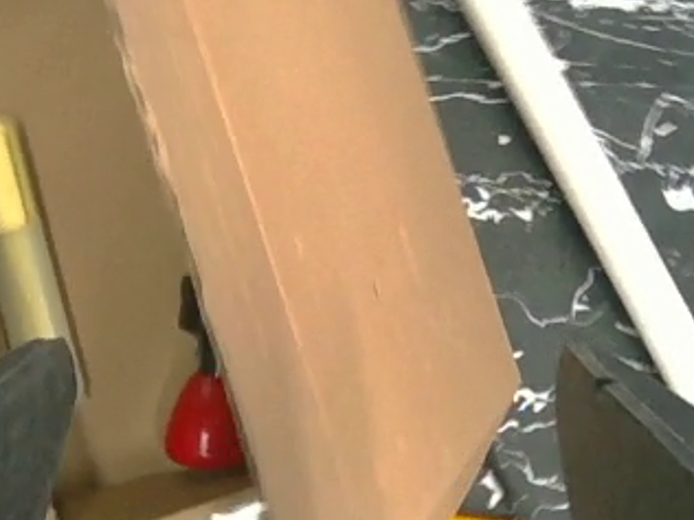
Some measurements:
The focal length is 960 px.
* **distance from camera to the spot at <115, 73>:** 0.41 m
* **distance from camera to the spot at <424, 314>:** 0.28 m
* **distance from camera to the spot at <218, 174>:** 0.18 m
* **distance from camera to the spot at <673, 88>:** 0.48 m
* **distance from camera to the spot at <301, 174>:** 0.22 m
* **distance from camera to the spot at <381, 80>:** 0.31 m
